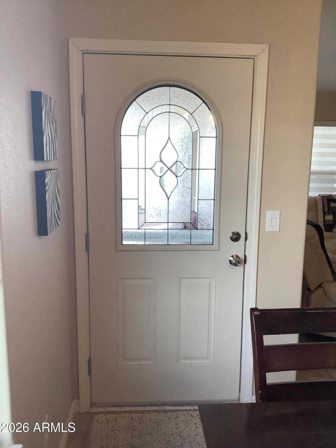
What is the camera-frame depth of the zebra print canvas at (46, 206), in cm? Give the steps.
Opposite edges: (45, 169), (48, 235)
Actual size across the view ~ 28.1 cm
Apparent size = sqrt((48 - 45)**2 + (235 - 169)**2) = 66 px
Focal length ~ 400 px
Depth = focal length * actual size / apparent size = 400 * 28.1 / 66 = 170.3 cm
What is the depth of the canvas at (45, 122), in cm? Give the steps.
Opposite edges: (41, 91), (45, 161)
Actual size across the view ~ 29.0 cm
Apparent size = sqrt((45 - 41)**2 + (161 - 91)**2) = 70 px
Depth = focal length * actual size / apparent size = 400 * 29.0 / 70 = 165.7 cm
